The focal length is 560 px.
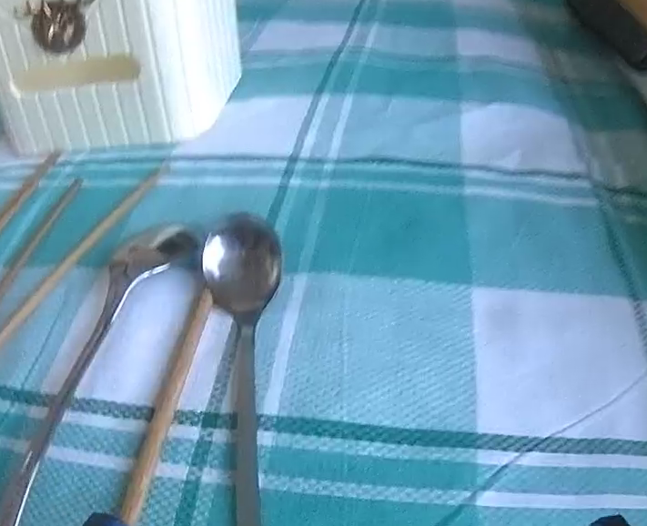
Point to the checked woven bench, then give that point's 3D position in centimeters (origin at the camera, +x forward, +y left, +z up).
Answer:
(456, 287), at (24.2, -5.8, -1.0)

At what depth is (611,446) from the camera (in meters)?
0.178

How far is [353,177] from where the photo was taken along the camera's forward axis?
30.7cm

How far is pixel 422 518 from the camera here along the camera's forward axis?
16.4cm

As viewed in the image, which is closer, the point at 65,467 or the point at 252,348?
the point at 65,467

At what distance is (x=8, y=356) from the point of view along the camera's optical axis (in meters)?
0.223

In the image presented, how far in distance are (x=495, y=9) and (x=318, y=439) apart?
0.541 metres

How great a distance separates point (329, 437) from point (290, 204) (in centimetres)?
13.9

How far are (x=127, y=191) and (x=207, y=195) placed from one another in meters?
0.051

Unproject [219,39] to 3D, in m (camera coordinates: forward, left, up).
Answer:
(0.357, 0.071, 0.154)

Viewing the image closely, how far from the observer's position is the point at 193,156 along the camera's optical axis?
1.089 feet

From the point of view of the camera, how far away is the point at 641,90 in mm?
377

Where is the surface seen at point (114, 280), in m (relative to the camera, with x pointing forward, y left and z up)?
(0.256, 0.100, -0.006)

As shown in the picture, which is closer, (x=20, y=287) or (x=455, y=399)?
(x=455, y=399)

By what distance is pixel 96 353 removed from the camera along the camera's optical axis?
223 millimetres

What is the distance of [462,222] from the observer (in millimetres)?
274

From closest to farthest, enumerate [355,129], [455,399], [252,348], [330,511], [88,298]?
[330,511], [455,399], [252,348], [88,298], [355,129]

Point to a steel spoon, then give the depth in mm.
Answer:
[245, 379], 208 mm

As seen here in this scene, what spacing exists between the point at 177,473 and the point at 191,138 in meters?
0.229
